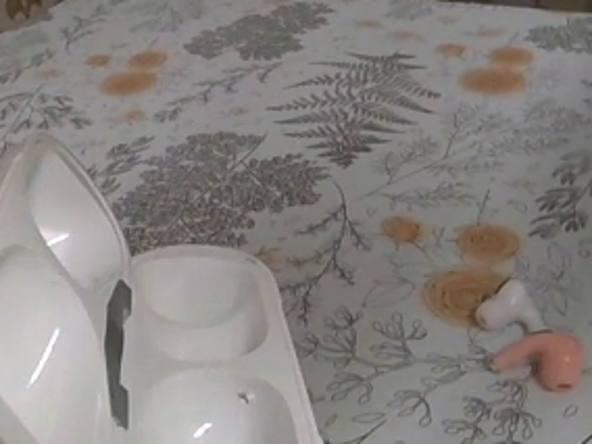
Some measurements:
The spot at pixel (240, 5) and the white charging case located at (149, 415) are 62.8cm apart.
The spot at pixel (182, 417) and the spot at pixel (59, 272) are 2.0cm apart.
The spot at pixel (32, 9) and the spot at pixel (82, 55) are 17.1cm apart.
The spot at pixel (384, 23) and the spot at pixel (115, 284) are 55.2cm apart.
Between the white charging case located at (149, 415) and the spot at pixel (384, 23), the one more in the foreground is the white charging case located at (149, 415).
